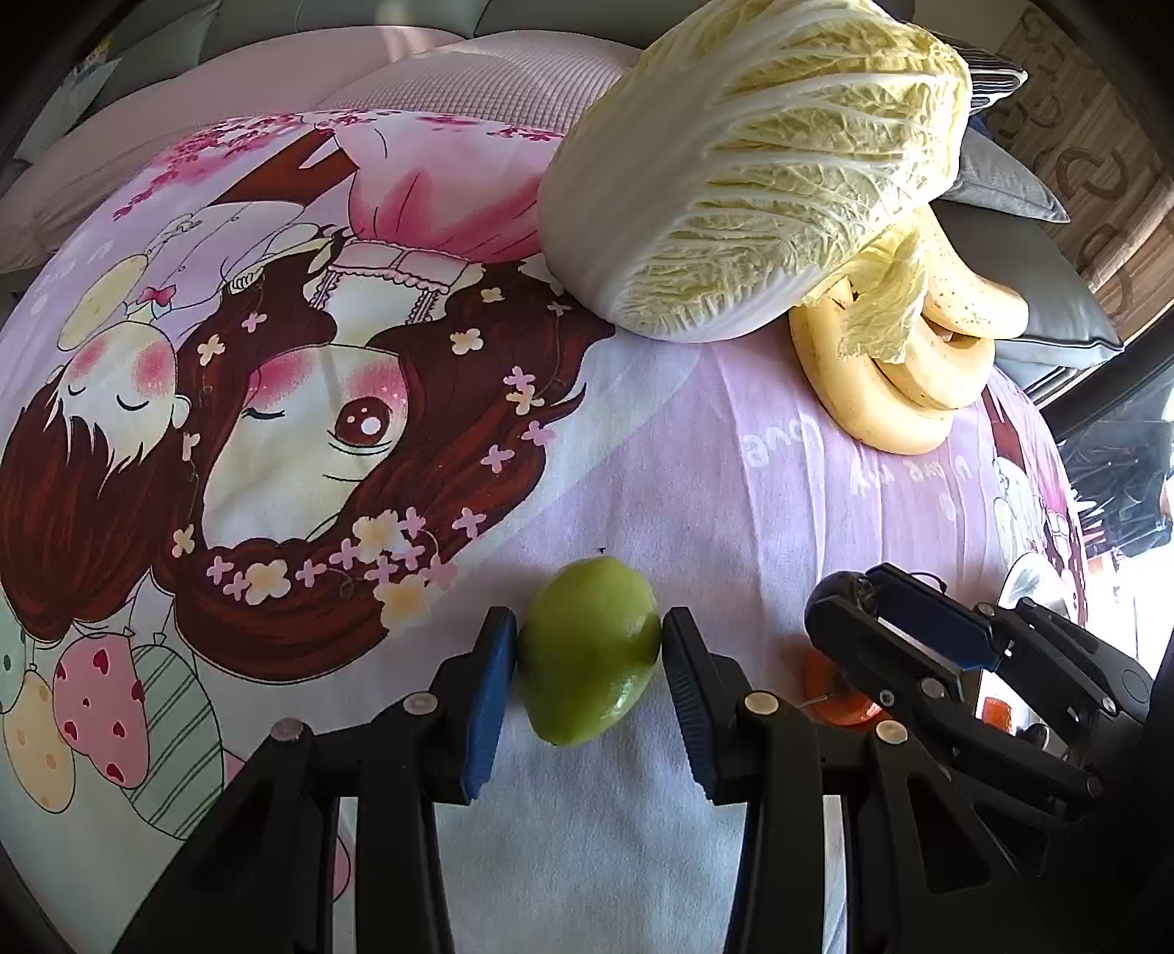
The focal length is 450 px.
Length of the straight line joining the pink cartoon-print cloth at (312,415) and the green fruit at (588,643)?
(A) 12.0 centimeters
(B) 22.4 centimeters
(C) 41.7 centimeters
A
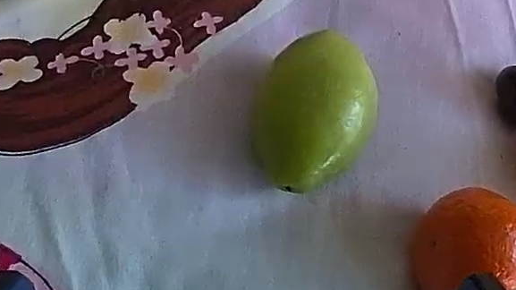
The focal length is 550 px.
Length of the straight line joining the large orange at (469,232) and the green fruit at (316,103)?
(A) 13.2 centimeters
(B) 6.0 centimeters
B
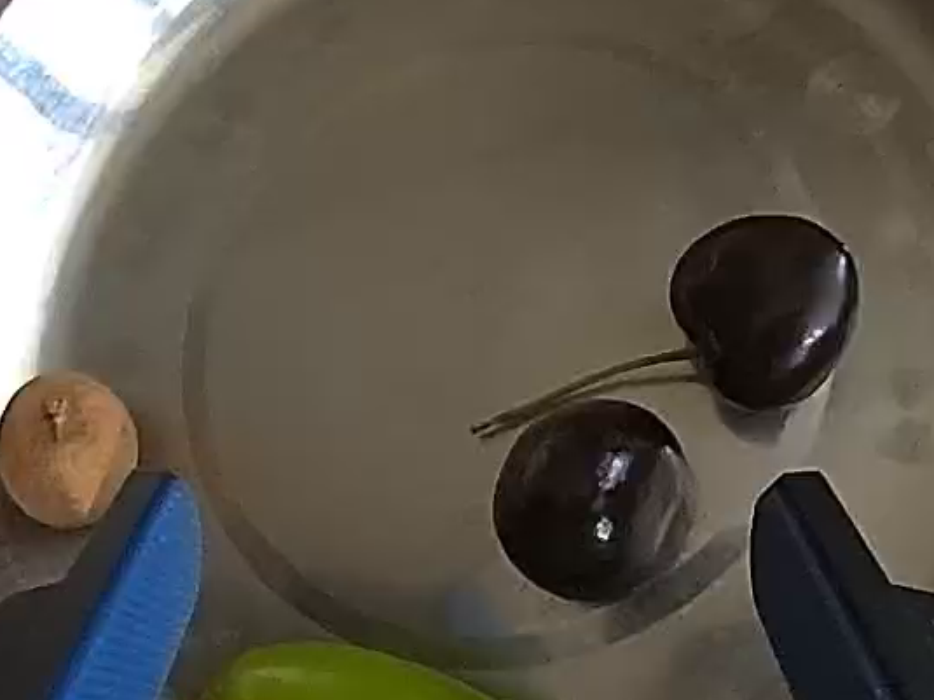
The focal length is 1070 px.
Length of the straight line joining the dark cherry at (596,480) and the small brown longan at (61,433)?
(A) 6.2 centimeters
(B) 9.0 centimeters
B
